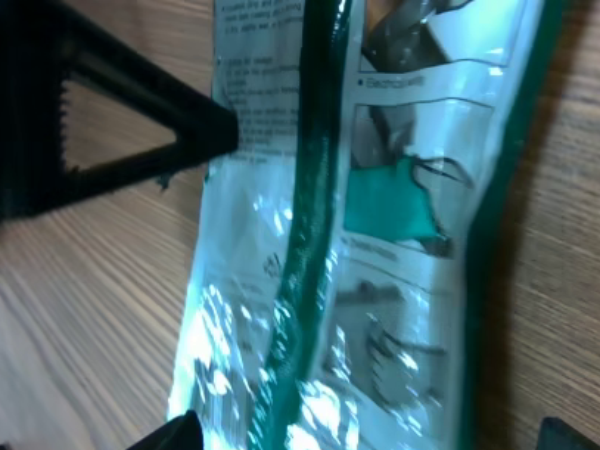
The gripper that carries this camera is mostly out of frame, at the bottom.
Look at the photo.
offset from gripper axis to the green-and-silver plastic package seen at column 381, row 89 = 0.3 centimetres right, then 6.0 centimetres up.
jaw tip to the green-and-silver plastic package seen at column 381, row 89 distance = 9.6 centimetres.
